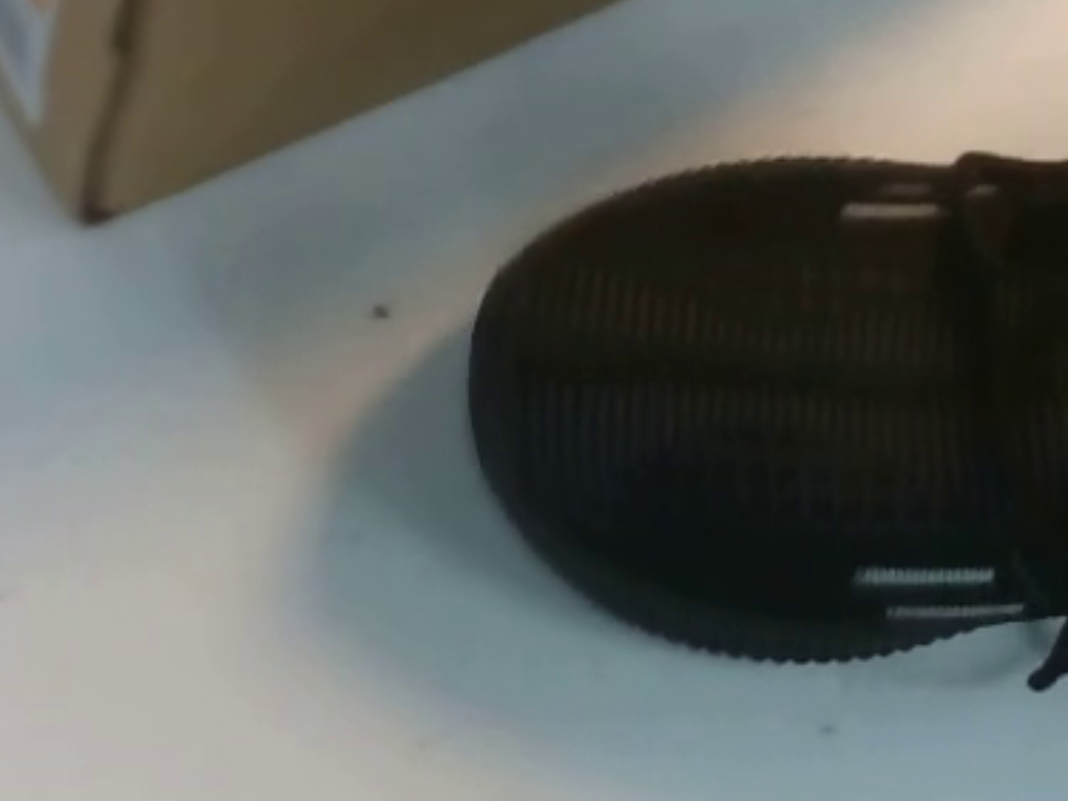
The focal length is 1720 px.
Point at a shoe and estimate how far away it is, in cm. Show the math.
Pixel: (808, 410)
Endpoints: (926, 166), (930, 640)
Size in pixels = sqrt((930 - 926)^2 + (640 - 166)^2) = 474 px
Physical size: about 8.7 cm
Depth = focal length * physical size / size in pixels = 1720 * 8.7 / 474 = 31.6 cm
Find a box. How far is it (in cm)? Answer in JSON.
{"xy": [171, 26], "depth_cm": 24.9}
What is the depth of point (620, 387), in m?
0.293
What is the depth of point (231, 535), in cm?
31.8
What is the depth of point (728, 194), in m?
0.308
